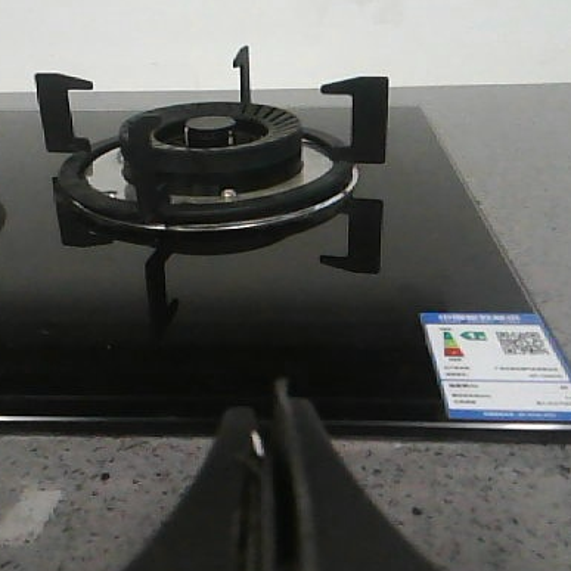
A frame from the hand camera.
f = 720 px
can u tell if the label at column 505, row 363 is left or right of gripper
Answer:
Right
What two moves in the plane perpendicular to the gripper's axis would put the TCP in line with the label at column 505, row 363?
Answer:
Right: 83 millimetres, then down: 51 millimetres
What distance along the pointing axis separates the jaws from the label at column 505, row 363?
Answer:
Approx. 128 millimetres
